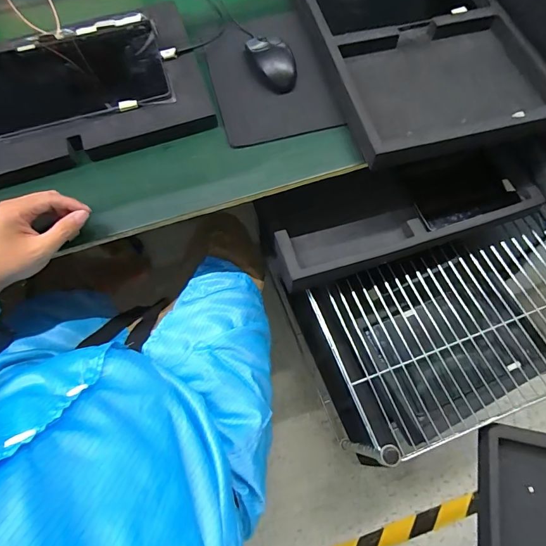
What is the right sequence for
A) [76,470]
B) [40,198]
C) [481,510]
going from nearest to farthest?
[76,470] → [40,198] → [481,510]

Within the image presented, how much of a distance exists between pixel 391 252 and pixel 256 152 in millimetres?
248

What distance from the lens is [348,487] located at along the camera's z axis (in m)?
0.961

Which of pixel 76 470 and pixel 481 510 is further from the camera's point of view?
pixel 481 510

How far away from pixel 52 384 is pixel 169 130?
1.118 feet

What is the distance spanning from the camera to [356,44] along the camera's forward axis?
544 millimetres

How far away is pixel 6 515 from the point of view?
218 mm

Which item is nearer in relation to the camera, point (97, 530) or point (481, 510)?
point (97, 530)

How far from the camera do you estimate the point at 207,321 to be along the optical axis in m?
0.544

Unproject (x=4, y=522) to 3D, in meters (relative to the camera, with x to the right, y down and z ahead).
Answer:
(-0.152, 0.140, 0.214)

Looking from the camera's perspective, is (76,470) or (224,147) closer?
(76,470)

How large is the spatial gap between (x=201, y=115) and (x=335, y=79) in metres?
0.214

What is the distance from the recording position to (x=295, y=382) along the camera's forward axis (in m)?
1.049

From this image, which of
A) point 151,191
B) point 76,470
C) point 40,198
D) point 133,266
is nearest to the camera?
point 76,470

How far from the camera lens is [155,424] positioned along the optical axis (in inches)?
14.54

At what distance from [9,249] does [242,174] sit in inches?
11.10

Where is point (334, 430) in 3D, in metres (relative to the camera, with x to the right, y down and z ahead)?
(0.162, 0.417, 1.004)

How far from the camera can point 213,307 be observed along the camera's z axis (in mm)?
554

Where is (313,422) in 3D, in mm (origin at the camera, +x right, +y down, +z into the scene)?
(109, 402, 1018)

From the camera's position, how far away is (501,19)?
55.5 centimetres

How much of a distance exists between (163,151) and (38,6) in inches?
17.01

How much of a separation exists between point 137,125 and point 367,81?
0.332 m

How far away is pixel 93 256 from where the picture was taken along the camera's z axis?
93.4cm
